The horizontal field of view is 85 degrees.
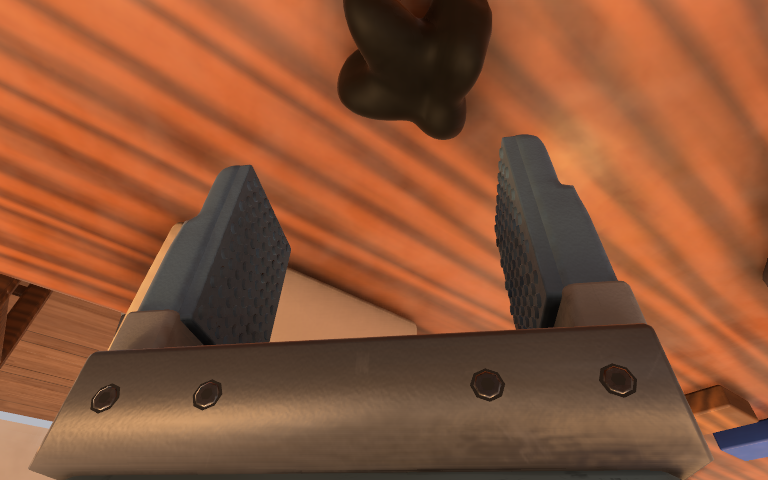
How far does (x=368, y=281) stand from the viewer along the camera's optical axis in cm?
40.8

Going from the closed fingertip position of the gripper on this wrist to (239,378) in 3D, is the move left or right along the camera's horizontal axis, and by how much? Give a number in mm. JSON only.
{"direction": "left", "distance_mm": 23}

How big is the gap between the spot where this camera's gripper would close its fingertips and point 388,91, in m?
0.10

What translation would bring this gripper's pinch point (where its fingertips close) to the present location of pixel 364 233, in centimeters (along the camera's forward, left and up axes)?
(22.7, 1.6, -0.7)

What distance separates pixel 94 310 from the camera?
191.9 cm

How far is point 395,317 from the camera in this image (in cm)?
43.8

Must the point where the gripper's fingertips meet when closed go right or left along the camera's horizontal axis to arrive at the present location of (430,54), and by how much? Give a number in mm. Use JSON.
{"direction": "right", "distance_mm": 22}

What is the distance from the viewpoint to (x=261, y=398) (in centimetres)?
6.4

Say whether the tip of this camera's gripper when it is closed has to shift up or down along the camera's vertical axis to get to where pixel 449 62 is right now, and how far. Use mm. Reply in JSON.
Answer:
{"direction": "up", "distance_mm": 68}

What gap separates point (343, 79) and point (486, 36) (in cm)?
7.7

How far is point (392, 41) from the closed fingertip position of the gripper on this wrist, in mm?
91

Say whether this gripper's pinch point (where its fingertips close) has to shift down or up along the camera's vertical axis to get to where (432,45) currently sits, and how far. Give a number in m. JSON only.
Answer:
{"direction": "up", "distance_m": 0.078}

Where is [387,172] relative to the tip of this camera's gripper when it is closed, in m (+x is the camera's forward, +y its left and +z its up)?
(0.178, -0.003, 0.037)

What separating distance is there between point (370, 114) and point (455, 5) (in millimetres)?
65

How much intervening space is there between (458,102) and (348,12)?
0.07 meters

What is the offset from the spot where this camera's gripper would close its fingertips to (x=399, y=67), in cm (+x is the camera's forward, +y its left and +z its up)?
(6.4, -0.8, 6.8)

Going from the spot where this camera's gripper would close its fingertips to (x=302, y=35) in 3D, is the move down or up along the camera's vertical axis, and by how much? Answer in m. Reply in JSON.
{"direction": "up", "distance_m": 0.104}

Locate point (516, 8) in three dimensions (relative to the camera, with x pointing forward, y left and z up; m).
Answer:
(0.225, -0.071, 0.124)

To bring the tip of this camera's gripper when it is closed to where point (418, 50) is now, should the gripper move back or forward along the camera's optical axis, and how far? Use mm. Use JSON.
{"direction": "forward", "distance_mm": 62}

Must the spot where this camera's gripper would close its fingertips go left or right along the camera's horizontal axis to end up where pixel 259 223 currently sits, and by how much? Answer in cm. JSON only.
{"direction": "left", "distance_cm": 3.6}
